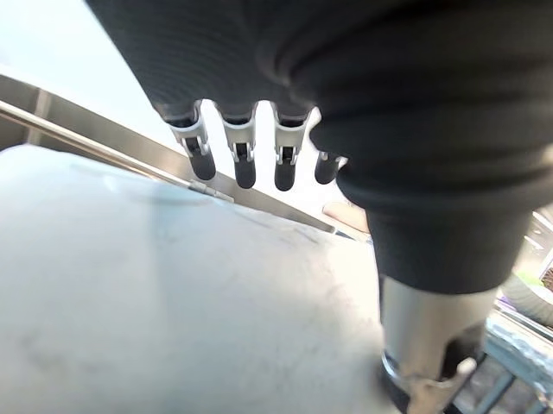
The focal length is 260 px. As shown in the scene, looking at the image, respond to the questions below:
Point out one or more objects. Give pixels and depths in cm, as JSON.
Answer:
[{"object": "cup", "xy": [155, 294], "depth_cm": 8.6}]

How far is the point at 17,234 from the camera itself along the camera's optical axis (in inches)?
3.49

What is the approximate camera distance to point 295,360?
9.0 cm

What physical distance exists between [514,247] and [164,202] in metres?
0.124

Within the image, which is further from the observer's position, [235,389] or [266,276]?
[266,276]

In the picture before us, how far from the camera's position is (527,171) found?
0.051 meters

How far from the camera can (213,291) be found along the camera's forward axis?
0.095 meters

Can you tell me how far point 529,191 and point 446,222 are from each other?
0.053ft

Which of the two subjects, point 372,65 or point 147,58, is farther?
point 147,58

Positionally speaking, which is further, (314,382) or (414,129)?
(314,382)

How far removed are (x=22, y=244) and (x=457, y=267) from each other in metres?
0.129

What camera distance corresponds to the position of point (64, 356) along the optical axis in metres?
0.063

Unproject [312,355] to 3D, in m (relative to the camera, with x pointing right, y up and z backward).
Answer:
(0.010, -0.051, -0.094)

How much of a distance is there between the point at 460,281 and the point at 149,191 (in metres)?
0.128

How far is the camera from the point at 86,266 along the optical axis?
86 millimetres

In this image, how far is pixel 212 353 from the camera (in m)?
0.079

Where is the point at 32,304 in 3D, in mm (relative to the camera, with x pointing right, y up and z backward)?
(-68, -24, -69)

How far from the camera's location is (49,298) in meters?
0.072
